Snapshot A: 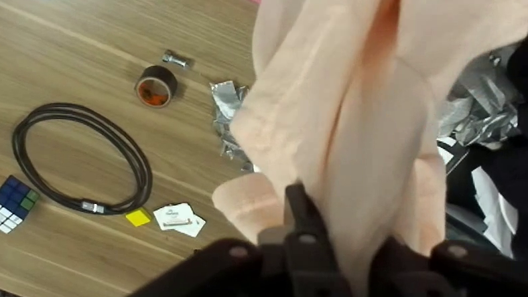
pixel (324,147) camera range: 15.6 cm
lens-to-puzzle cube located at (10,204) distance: 80.3 cm
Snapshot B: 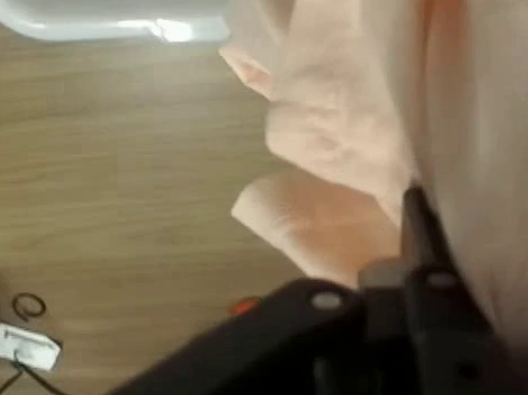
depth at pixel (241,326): 11.6 cm
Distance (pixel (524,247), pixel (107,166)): 58.3 cm
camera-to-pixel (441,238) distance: 13.9 cm
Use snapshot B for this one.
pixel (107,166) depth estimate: 68.6 cm
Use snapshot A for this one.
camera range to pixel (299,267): 11.2 cm
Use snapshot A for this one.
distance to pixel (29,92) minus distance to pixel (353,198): 53.4 cm
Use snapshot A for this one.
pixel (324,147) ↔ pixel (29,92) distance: 63.6 cm
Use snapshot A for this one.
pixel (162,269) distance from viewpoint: 90.7 cm
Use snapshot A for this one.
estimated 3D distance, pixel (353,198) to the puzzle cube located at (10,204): 80.7 cm
